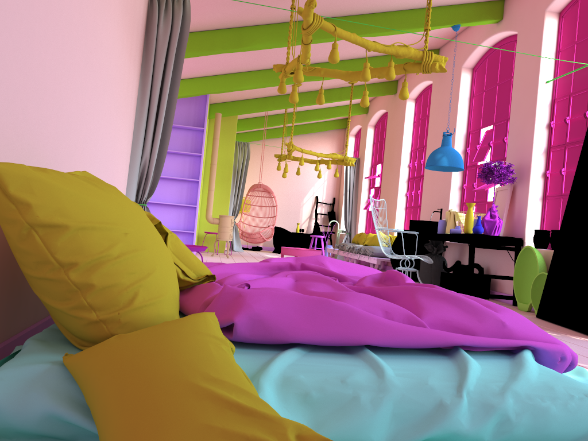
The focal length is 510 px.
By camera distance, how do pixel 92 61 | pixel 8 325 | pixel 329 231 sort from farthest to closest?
pixel 329 231
pixel 92 61
pixel 8 325

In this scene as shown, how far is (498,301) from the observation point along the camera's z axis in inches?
252

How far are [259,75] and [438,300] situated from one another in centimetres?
714

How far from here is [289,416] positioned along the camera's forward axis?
4.72 feet

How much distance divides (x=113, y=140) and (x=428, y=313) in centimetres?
270

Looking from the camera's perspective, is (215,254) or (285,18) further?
(215,254)

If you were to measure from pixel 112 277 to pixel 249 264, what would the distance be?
1302 mm

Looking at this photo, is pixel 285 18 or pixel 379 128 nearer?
pixel 285 18

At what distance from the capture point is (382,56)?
8908 millimetres

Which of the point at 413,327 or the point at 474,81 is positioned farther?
the point at 474,81

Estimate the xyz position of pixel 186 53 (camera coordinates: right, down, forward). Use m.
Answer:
(-1.35, -2.17, 6.38)

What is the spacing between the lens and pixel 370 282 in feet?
8.49

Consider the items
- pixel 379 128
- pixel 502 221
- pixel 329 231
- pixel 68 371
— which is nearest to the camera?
pixel 68 371

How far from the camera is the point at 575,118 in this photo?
5.74 m

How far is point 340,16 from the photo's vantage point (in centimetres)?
670

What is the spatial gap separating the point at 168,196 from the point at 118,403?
332 inches

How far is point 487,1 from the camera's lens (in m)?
7.04

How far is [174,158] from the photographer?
935 cm

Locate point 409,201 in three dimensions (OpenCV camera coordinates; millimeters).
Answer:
(2351, -510, 10349)

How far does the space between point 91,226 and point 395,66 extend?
426 cm

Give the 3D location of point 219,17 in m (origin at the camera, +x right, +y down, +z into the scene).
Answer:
(-0.89, -2.49, 6.07)

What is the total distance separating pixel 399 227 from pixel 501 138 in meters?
3.54

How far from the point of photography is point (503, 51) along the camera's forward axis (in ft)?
24.3
